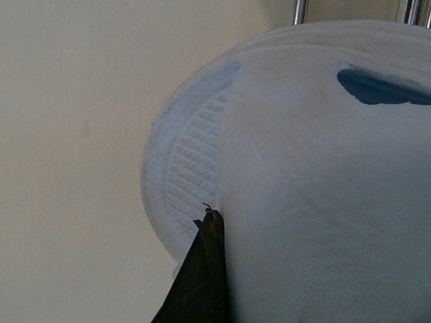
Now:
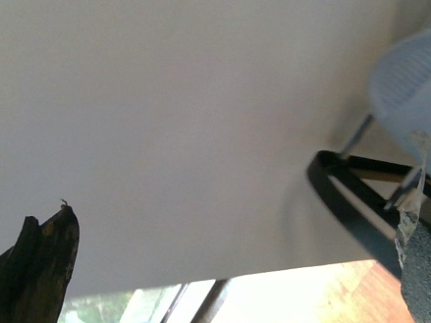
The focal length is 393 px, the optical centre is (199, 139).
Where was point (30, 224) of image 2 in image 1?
on the gripper
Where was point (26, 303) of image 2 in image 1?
on the gripper
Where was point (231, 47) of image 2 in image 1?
[22, 149]
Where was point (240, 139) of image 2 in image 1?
[120, 248]
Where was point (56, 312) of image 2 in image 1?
on the gripper
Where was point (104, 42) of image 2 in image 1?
out of view
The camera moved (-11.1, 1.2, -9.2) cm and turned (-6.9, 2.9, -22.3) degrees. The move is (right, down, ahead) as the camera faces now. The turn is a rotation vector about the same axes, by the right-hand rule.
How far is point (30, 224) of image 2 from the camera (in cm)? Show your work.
In image 1: it moves with the camera, so can't triangulate
Depth ≈ 9.2 cm
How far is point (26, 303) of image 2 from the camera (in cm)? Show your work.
In image 1: it moves with the camera, so can't triangulate
Depth ≈ 7.5 cm
